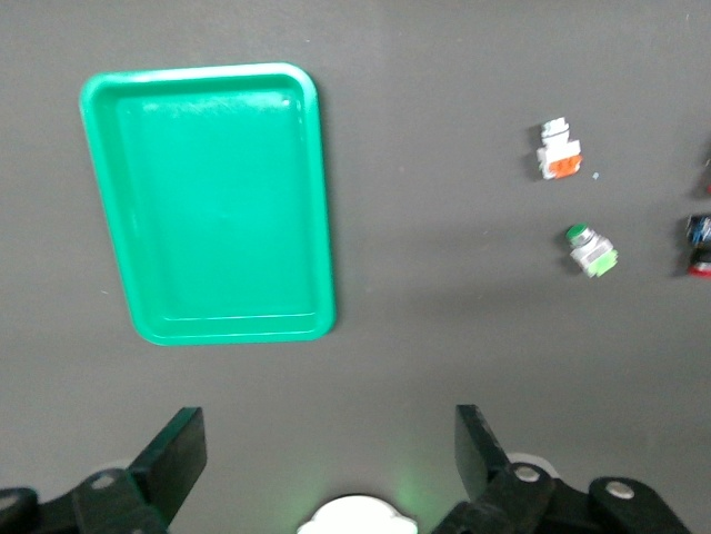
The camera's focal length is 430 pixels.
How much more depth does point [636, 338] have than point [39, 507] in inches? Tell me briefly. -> Just about 18.9 inches.
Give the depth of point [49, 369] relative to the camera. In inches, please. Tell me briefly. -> Estimated at 24.4 inches.
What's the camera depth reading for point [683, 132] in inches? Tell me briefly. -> Approximately 19.6 inches.
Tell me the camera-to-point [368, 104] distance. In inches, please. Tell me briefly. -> Estimated at 19.5 inches.
